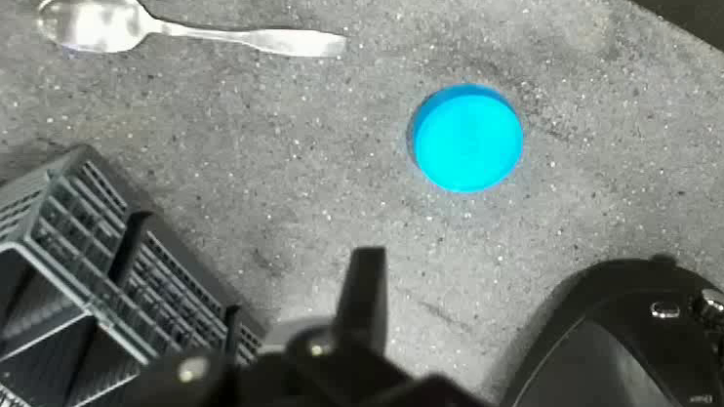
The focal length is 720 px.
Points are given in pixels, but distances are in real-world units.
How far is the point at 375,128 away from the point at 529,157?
110 mm

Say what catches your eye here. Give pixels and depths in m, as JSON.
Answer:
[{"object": "toaster", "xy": [613, 379], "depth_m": 0.488}]

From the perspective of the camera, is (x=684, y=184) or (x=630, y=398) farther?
(x=684, y=184)

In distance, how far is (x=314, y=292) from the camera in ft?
1.796

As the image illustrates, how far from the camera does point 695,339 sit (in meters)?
0.467

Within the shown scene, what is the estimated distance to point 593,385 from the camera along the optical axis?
50.5cm

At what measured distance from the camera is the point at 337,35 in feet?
1.457

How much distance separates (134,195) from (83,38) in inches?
4.31

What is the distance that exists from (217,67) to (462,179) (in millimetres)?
172

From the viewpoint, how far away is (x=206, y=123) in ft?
1.554

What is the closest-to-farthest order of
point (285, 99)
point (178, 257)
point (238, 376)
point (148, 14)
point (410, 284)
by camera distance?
point (238, 376) < point (148, 14) < point (285, 99) < point (178, 257) < point (410, 284)

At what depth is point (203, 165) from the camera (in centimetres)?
48.9

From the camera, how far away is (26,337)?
42.5 centimetres

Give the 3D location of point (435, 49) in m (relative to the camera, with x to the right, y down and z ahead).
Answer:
(0.047, -0.098, 0.450)

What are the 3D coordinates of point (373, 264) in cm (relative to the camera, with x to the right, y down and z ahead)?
(0.3, 1.2, 14.9)

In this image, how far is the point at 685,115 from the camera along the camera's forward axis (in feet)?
1.569

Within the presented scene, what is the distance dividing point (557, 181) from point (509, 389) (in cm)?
19.0

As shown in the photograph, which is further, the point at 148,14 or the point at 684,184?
the point at 684,184
